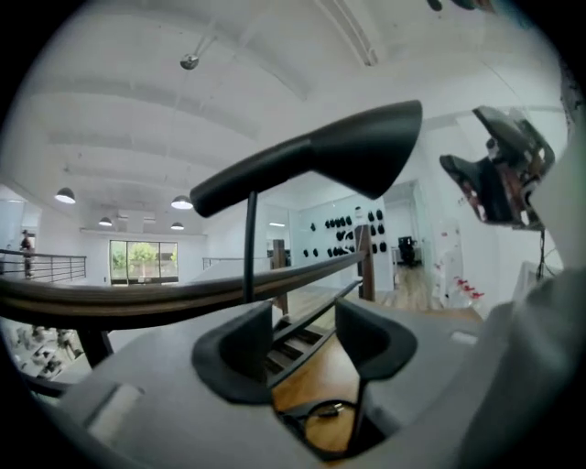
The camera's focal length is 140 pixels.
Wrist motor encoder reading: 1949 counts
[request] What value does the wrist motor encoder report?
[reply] The wrist motor encoder reports 1949 counts.
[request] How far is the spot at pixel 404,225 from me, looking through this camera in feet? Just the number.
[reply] 18.3
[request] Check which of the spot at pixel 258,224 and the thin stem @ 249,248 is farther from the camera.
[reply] spot at pixel 258,224
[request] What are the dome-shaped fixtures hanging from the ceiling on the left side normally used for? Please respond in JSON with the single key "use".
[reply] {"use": "lighting the room"}
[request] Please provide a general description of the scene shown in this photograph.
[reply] The photograph is a wide fisheye view of a bright, white-walled interior with a high ceiling and hanging lamps. In the foreground, a black, lamp-like object with a flared end and a thin stem stands above two dark gripper fingers. A dark railing crosses the view behind it, and many dark items are mounted on a wall in the background.
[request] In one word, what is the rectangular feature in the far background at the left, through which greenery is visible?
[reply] Window
